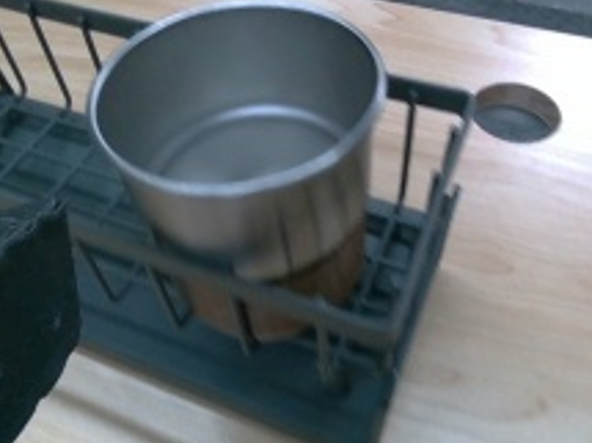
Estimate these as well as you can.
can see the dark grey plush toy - NO
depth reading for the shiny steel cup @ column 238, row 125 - 20.5 cm
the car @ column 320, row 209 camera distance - Not found
